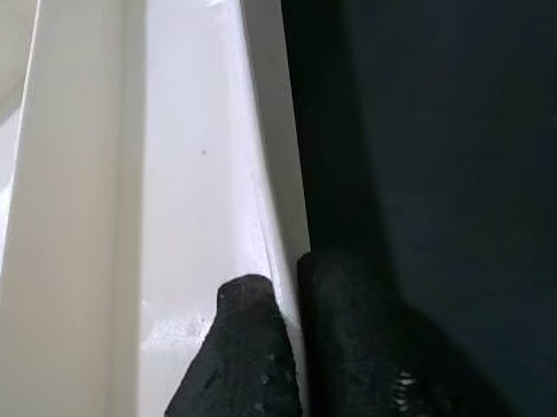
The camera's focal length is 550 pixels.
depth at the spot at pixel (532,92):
13 cm
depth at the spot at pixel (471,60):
14 cm
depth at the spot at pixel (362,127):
15 cm
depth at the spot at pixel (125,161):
16 cm
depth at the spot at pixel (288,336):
7 cm
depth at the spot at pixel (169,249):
14 cm
